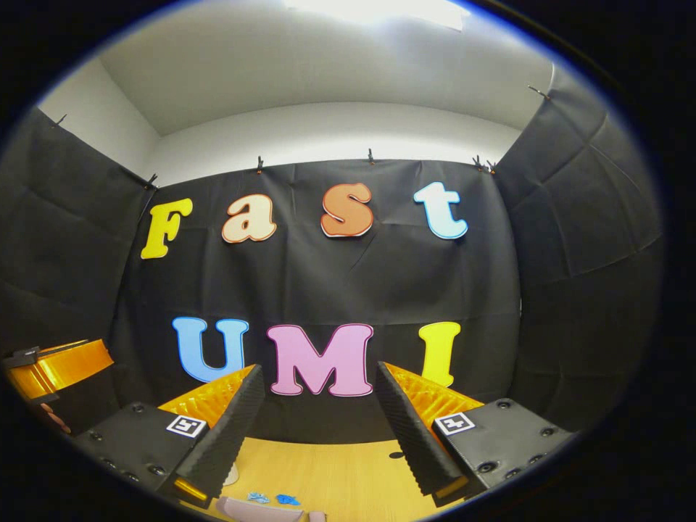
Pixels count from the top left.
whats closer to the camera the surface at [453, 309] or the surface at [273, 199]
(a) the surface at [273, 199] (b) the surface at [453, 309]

b

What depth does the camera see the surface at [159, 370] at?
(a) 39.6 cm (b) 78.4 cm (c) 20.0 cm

b

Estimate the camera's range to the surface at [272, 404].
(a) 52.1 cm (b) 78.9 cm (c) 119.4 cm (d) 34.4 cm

b

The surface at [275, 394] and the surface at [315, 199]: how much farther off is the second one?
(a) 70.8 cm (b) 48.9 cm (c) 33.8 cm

c

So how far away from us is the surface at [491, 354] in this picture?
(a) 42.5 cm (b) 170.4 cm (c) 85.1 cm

c

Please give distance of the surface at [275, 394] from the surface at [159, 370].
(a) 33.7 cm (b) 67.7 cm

b

